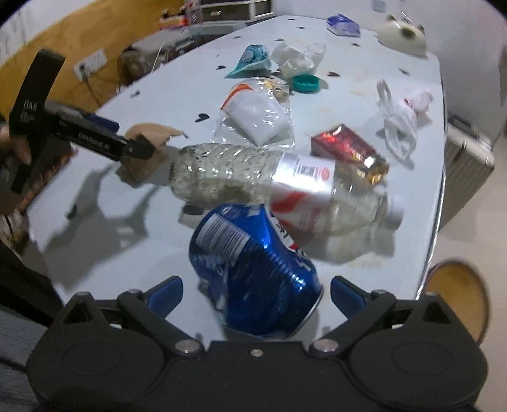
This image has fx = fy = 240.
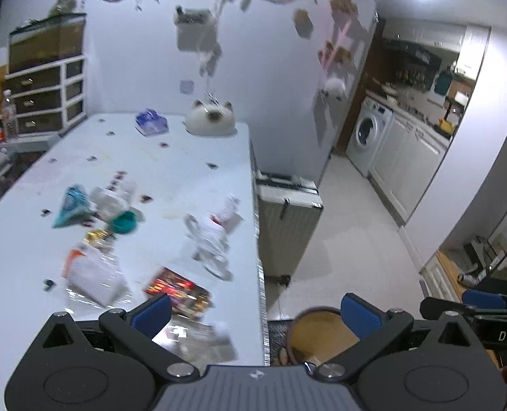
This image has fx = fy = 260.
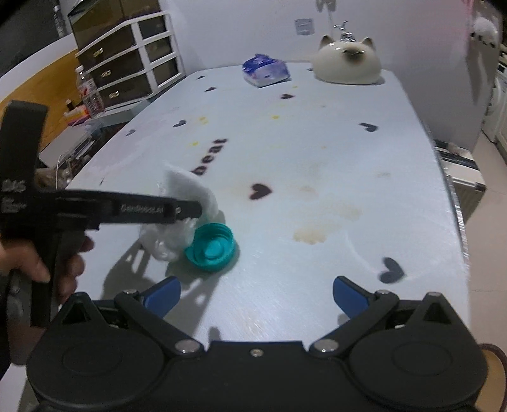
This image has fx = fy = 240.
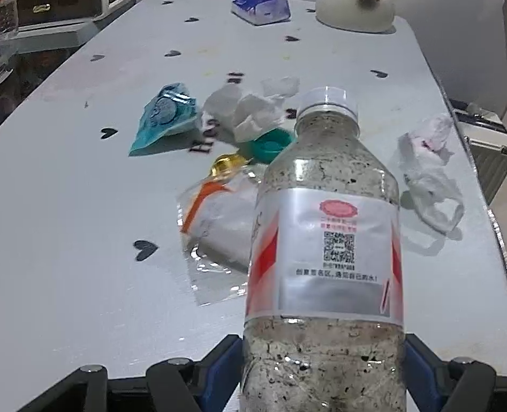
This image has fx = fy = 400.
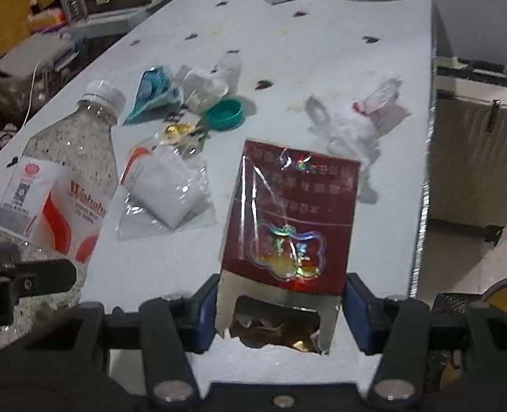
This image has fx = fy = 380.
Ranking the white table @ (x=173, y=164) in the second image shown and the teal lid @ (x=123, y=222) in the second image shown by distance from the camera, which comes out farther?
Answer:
The white table is deeper.
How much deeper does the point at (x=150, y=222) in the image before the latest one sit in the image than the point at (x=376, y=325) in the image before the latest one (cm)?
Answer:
The point at (x=150, y=222) in the image before the latest one is farther by 27.3 centimeters.
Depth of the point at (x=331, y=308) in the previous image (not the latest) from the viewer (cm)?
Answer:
Maybe 12.4 centimeters.
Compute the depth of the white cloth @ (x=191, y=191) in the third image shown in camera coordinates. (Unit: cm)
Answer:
The depth is 20.8 centimeters.
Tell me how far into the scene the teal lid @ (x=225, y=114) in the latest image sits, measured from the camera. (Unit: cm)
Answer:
I'd estimate 50.9 centimeters.
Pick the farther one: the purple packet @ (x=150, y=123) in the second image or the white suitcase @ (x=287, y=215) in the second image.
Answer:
Probably the white suitcase.
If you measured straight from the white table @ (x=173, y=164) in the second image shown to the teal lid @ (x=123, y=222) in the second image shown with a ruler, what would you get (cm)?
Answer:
~27.0 centimeters
